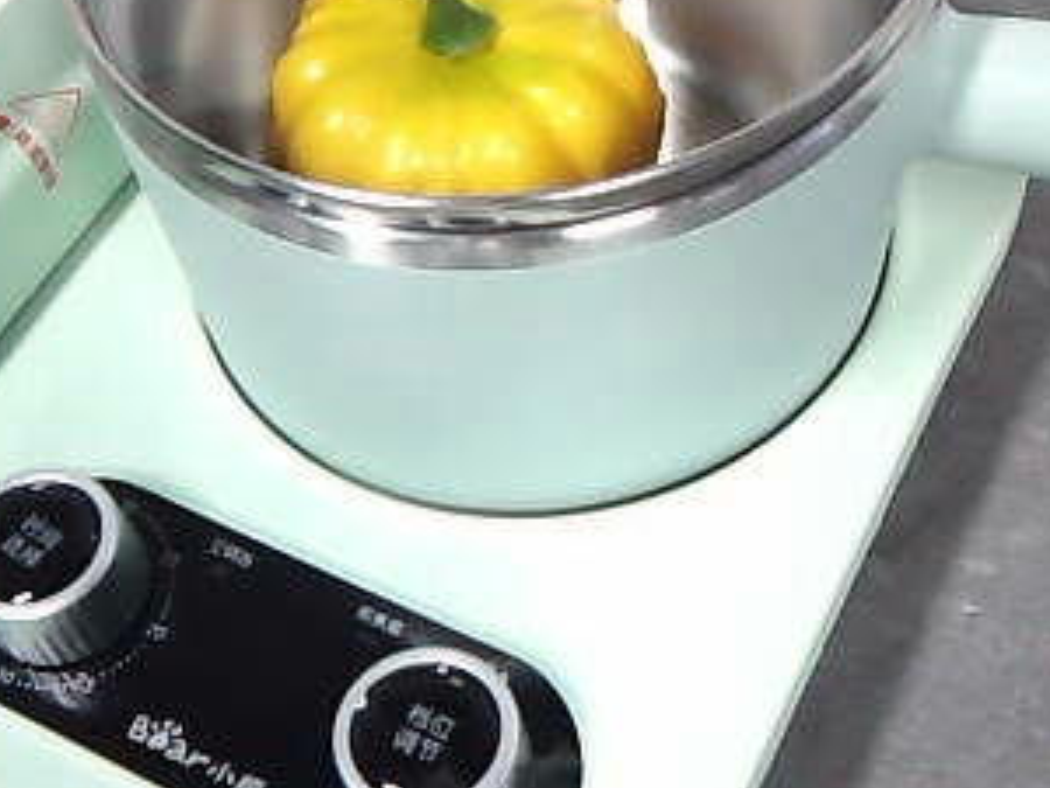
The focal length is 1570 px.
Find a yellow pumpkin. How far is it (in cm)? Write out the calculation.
Location: (467, 68)
Endpoints: (274, 61), (649, 61)
Apparent size = 649 − 274 = 375 px
Actual size ≈ 7.5 cm
Distance = focal length × actual size / apparent size = 1570 × 7.5 / 375 = 31.4 cm
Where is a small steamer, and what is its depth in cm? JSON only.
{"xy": [526, 327], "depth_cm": 25.8}
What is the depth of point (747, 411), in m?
0.302
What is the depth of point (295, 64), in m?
0.316
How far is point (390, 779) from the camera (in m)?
0.266
